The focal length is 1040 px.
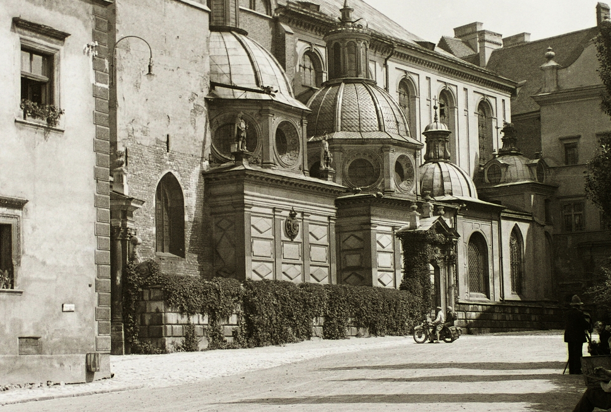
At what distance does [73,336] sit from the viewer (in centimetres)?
2274

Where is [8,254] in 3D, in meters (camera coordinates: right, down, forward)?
(-6.06, 1.00, 21.57)

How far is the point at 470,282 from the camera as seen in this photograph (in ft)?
192

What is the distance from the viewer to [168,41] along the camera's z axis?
4048 cm

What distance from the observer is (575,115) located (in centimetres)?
6300

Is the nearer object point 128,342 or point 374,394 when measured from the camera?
point 374,394

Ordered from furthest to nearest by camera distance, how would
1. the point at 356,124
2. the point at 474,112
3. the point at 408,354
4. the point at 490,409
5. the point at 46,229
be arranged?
the point at 474,112, the point at 356,124, the point at 408,354, the point at 46,229, the point at 490,409

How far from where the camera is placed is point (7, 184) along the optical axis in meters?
21.5

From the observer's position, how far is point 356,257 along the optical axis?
48554 millimetres

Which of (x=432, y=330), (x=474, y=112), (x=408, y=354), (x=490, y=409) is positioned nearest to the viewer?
(x=490, y=409)

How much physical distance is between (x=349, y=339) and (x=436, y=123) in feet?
85.8

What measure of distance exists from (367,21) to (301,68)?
1189 centimetres

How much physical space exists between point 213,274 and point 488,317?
1805 cm

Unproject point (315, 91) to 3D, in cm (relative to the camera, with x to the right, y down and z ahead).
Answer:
(54, -605, 5526)

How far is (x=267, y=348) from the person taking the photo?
3356 cm

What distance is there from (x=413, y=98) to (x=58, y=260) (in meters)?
44.7

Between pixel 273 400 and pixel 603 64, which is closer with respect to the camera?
pixel 273 400

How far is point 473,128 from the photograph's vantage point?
70.1m

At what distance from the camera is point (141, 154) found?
38.6m

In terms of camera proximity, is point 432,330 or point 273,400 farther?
point 432,330

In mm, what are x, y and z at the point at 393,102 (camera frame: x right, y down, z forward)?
(4702, -5540, 55927)

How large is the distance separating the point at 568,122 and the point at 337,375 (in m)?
44.8

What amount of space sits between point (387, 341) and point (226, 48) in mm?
14851
